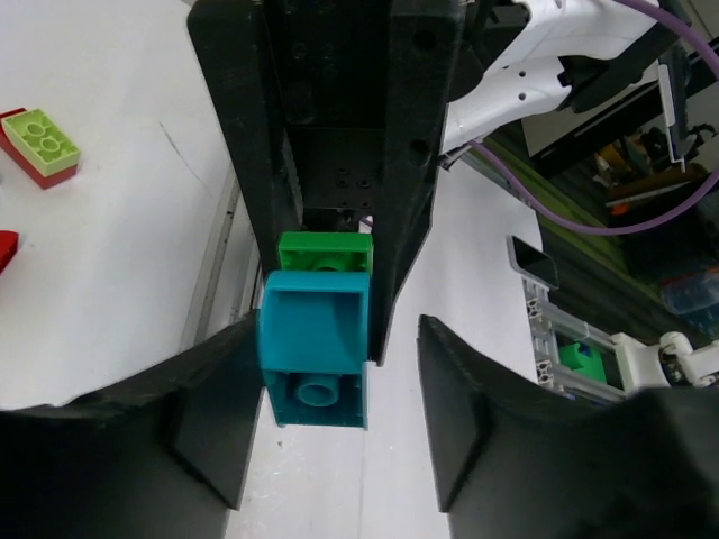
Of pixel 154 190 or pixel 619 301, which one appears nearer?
pixel 154 190

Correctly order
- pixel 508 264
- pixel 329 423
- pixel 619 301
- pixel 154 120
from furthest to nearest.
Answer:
pixel 619 301 → pixel 508 264 → pixel 154 120 → pixel 329 423

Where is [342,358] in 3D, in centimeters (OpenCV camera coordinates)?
(-0.5, 2.5, 13.1)

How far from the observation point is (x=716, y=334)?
406.1 cm

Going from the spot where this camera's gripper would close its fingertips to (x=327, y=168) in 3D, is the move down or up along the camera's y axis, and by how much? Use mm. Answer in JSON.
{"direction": "up", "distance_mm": 62}

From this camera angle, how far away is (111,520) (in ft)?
0.208

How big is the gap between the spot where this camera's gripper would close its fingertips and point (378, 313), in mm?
19

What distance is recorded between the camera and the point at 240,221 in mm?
506

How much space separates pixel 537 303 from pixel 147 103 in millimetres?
695

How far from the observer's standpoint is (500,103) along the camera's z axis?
0.420 meters

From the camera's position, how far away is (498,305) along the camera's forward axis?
75.1cm

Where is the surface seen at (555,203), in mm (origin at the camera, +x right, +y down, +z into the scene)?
(1496, -533, 3352)

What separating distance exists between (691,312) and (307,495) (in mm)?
4906

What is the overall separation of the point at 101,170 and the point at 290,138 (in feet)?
1.087

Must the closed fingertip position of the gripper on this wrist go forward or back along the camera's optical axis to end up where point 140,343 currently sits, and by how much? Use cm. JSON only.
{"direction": "forward", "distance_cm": 23.3}

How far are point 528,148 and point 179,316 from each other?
3562mm

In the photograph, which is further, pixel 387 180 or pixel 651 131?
pixel 651 131

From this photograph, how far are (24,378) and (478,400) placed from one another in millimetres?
368

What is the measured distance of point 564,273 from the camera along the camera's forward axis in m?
2.999

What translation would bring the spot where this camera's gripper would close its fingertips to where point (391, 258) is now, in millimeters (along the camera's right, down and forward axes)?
(17, -22, 8)

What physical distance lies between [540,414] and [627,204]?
15.520 ft

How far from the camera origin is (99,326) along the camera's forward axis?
36.7cm

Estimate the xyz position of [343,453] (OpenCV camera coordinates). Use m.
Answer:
(-0.017, 0.187, 0.459)

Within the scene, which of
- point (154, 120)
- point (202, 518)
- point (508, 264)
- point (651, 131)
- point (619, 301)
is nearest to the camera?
point (202, 518)

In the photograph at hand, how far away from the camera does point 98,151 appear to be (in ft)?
1.396

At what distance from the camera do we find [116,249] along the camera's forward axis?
1.313ft

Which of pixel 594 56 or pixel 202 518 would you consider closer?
pixel 202 518
